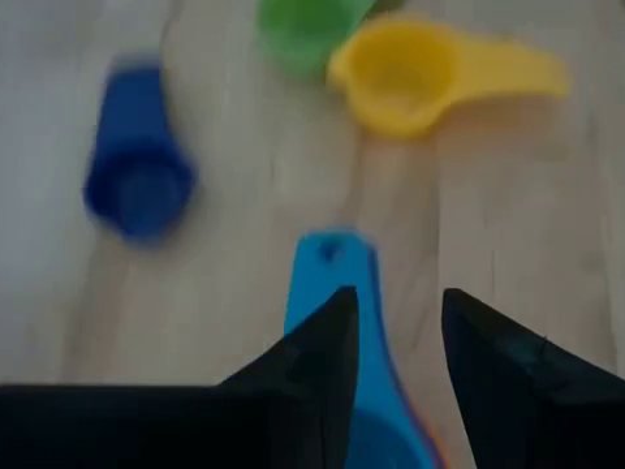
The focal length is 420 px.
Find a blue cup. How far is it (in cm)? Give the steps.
Position in the image: (142, 175)
Opposite edges: (95, 142), (191, 163)
Size in the image = √((191 − 95)² + (163 − 142)²) = 98 px
Actual size ≈ 5.2 cm
Distance from the camera = focal length × actual size ÷ size in the image = 420 × 5.2 ÷ 98 = 22.3 cm
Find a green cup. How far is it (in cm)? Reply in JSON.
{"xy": [305, 26], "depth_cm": 25.9}
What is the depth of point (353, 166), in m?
0.243
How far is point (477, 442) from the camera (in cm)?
8.4
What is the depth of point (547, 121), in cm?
25.6
